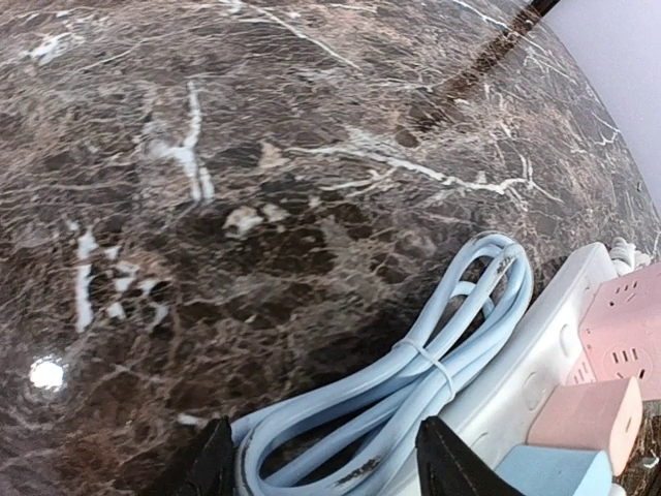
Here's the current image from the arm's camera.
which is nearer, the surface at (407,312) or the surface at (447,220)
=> the surface at (407,312)
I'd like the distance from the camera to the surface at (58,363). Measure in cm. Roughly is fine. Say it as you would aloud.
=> ten centimetres
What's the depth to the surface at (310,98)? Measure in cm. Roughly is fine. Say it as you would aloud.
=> eighteen centimetres
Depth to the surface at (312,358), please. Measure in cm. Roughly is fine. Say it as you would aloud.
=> fourteen centimetres
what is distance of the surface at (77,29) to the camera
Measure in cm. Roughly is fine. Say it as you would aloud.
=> fifteen centimetres
